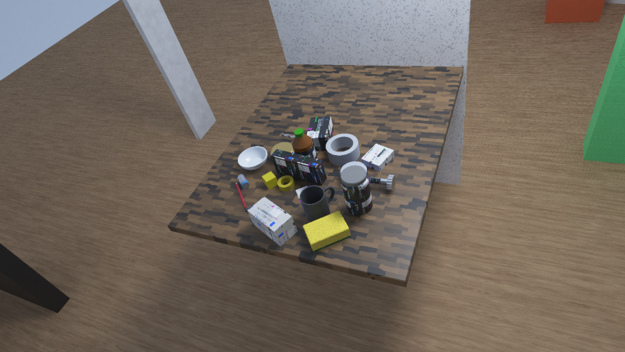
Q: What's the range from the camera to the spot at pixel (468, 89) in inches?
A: Estimated at 100.6 inches.
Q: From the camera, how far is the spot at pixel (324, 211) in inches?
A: The depth is 45.6 inches.
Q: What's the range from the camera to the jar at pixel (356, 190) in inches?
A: Somewhere near 42.8 inches.
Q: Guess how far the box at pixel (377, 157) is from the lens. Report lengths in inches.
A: 50.5 inches or so.
